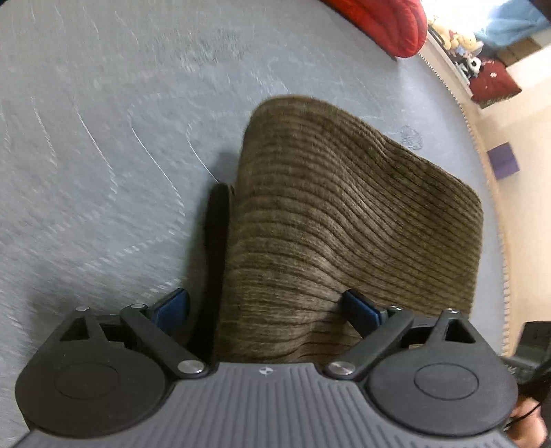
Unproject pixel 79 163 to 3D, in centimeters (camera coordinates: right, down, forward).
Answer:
(-13.2, -4.8, 14.0)

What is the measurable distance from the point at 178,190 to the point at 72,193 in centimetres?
7.9

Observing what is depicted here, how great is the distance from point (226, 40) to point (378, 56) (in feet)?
1.666

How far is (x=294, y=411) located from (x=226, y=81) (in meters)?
0.268

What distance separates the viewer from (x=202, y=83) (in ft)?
0.695

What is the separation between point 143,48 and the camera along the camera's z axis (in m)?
0.187

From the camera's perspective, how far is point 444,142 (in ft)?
1.957

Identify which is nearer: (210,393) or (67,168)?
(210,393)

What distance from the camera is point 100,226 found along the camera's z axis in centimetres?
14.0

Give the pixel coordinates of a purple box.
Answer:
(502, 160)

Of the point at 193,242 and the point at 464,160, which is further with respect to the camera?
the point at 464,160

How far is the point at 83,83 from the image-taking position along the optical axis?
14.9 centimetres

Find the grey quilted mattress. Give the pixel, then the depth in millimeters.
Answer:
(103, 137), 153 millimeters

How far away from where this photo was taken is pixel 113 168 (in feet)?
0.503

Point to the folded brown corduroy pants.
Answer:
(338, 234)

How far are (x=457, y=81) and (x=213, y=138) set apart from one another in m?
1.605

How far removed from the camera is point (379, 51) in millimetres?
555

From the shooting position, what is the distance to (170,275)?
0.158 metres

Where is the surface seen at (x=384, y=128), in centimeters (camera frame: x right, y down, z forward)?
(19.5, -17.5, 37.7)

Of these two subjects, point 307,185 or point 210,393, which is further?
point 307,185
